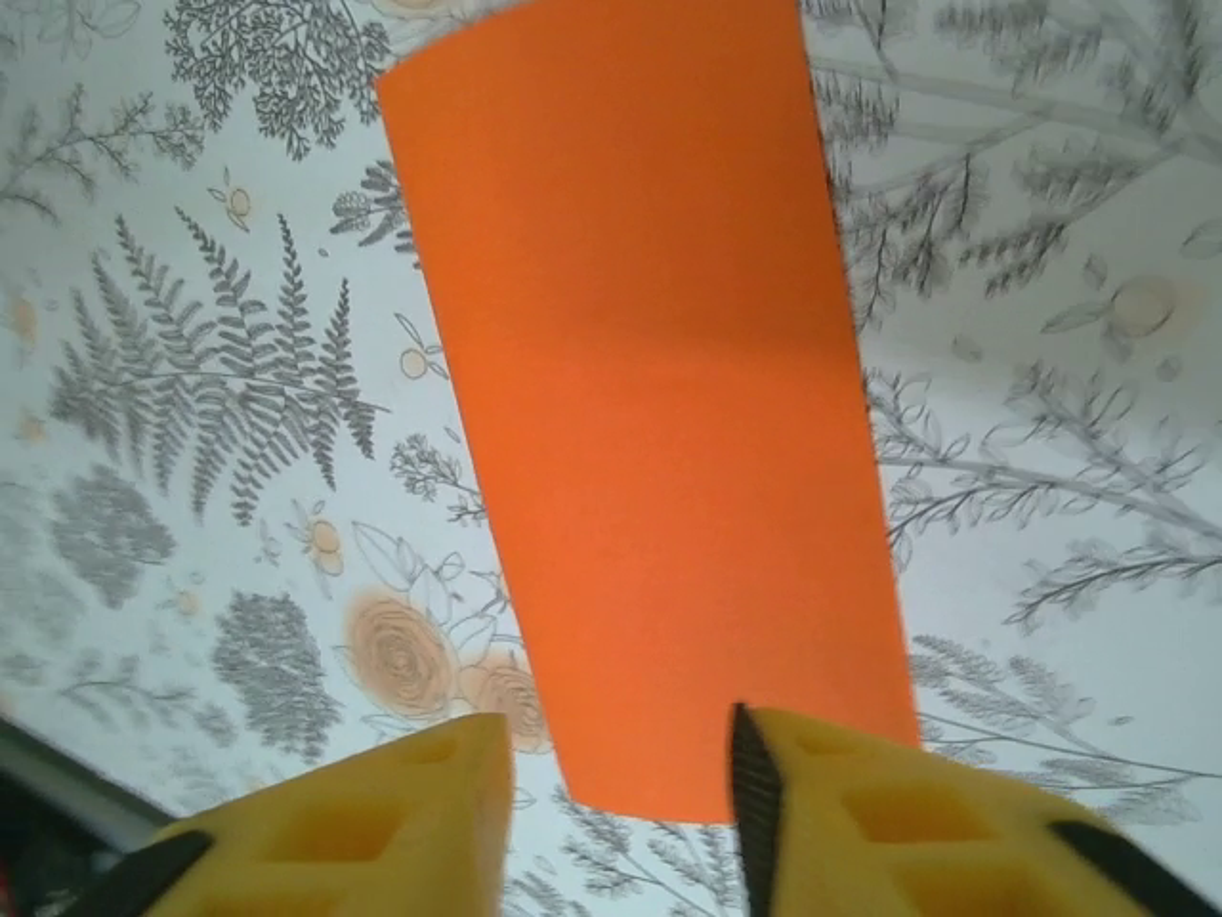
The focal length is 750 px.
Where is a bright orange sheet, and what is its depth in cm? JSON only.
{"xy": [608, 161], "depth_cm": 15.7}
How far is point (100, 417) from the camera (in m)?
0.264
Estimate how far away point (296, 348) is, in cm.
21.5
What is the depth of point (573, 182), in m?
0.161
